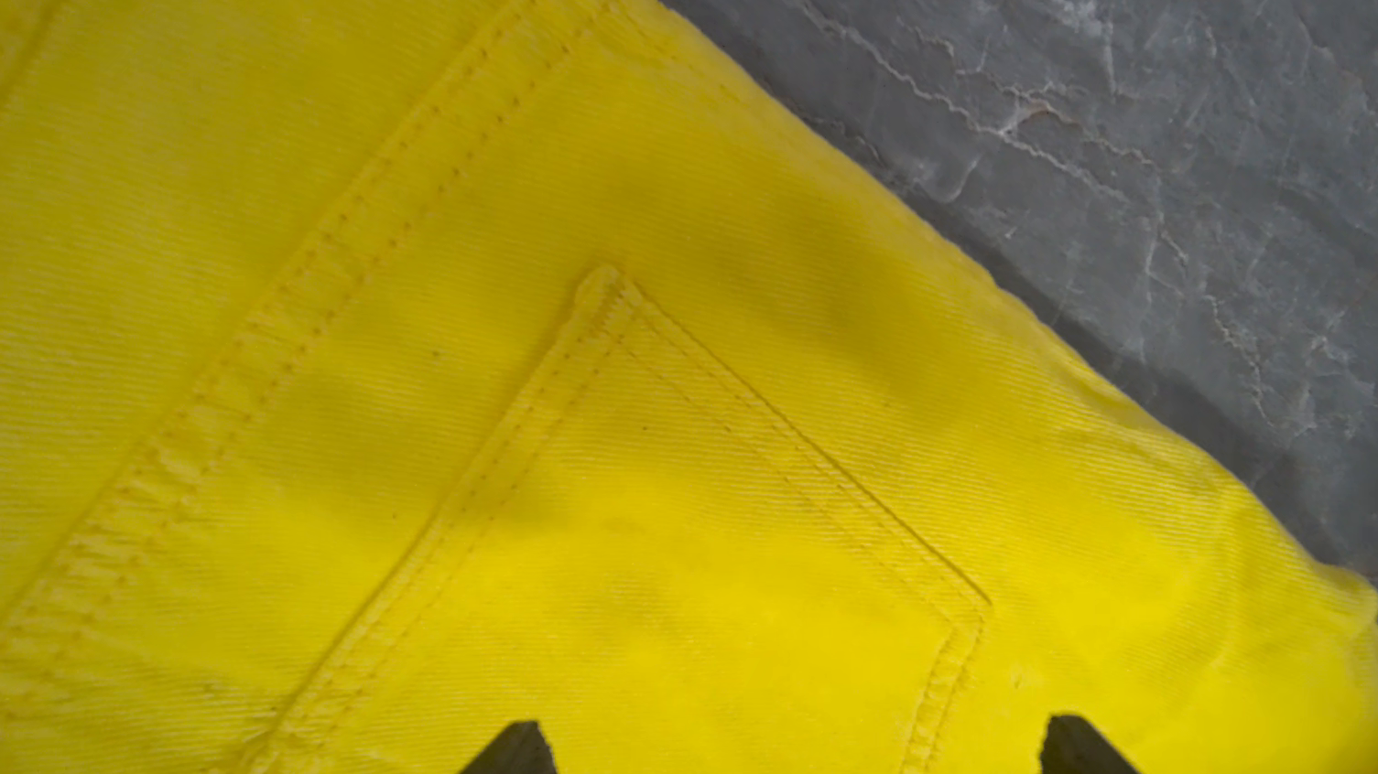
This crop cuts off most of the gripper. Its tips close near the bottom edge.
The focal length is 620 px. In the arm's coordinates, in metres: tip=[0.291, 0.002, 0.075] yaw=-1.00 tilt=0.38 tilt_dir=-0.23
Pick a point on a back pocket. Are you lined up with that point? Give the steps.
Back pocket: pixel (656, 593)
Spot straight below the gripper: (718, 603)
Offset right in the image ≈ -0.014 m
Offset up in the image ≈ 0.003 m
Image right, in the arm's axes = (cos(yaw), sin(yaw)) = (cos(-1.00), sin(-1.00)) = (0.540, -0.841)
Image up, in the arm's axes = (-sin(yaw), cos(yaw)) = (0.841, 0.540)
Move = offset right × image right + offset up × image up = -0.014 × (0.540, -0.841) + 0.003 × (0.841, 0.540) = (-0.005, 0.013) m
Goal = tip + move = (0.291, 0.002) + (-0.005, 0.013) = (0.286, 0.015) m
Length of the move = √((-0.005)² + 0.013²) = 0.014 m
Lined up (within 0.02 m)? 0.014 < 0.02, so yes
